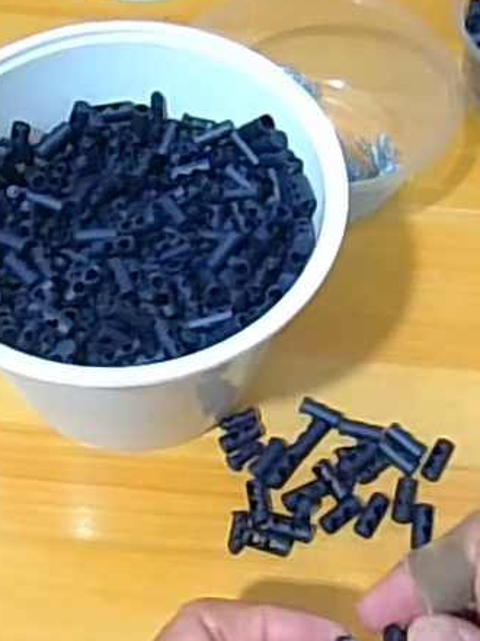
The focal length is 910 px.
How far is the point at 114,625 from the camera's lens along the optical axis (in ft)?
1.221

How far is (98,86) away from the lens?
0.395 m

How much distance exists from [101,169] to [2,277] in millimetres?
75

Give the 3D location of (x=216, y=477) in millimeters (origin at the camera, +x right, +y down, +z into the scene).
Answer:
(-11, 66, 400)

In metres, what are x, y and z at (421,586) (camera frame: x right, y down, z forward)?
(0.056, 0.082, 0.299)

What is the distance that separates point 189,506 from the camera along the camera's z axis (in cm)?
39.6

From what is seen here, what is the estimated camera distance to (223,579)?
379 millimetres

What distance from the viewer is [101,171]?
1.318 feet

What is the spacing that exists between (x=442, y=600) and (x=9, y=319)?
6.90 inches

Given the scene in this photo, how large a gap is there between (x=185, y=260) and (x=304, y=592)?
140mm

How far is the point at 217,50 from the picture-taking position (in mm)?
373

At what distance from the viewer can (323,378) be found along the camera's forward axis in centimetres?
42.8

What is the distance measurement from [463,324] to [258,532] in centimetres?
14.5

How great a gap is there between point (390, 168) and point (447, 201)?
0.113 feet

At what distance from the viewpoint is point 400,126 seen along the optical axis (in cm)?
51.4

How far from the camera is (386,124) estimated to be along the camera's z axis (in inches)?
20.32

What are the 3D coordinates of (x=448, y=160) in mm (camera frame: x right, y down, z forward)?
(114, -87, 497)

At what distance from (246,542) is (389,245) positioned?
0.561ft
